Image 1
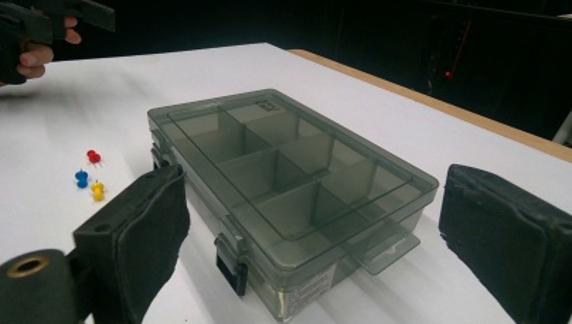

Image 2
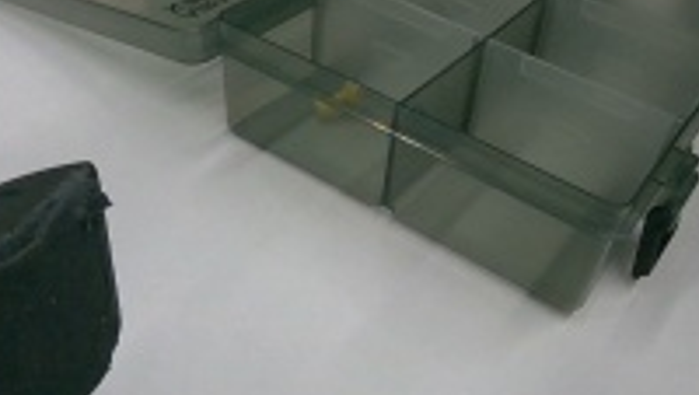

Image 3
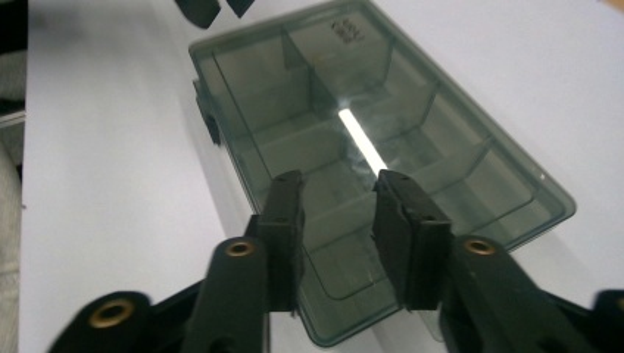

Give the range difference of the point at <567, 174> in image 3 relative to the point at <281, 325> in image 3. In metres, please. 0.042 m.
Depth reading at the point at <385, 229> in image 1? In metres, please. 0.180 m.
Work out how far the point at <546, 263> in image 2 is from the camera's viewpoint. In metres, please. 0.199 m.
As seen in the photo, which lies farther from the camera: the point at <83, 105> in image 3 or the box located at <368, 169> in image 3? The point at <83, 105> in image 3.
